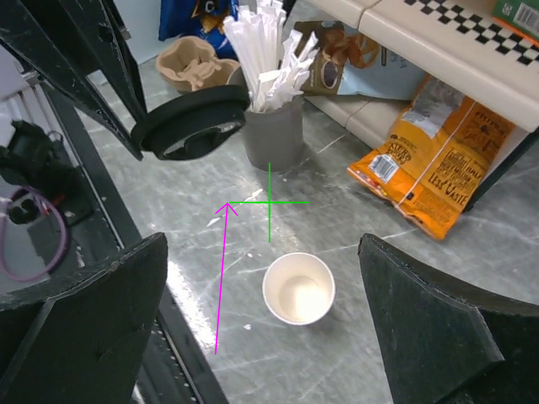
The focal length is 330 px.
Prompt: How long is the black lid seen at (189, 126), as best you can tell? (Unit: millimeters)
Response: 85 mm

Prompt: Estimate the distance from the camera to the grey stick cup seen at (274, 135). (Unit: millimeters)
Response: 495 mm

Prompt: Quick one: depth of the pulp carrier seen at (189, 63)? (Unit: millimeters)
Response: 681 mm

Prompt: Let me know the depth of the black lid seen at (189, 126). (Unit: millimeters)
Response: 220 mm

